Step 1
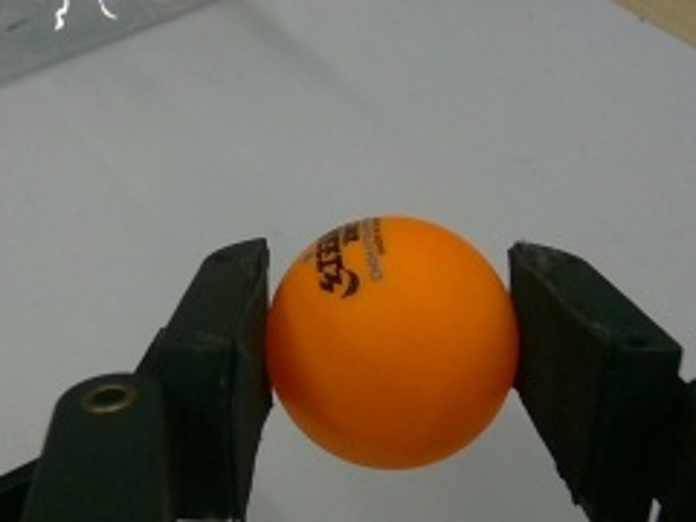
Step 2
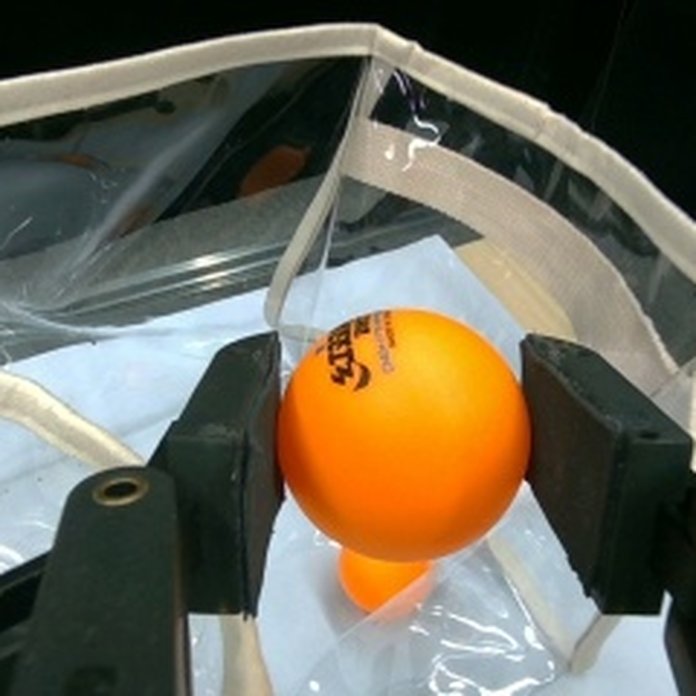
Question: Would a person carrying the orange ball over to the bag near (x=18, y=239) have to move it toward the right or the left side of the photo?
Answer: Left.

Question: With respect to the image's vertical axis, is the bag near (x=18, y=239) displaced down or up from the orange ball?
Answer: Up.

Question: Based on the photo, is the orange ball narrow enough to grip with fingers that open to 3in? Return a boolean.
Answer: True

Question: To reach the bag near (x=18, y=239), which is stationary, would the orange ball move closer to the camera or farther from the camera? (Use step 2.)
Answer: Farther.

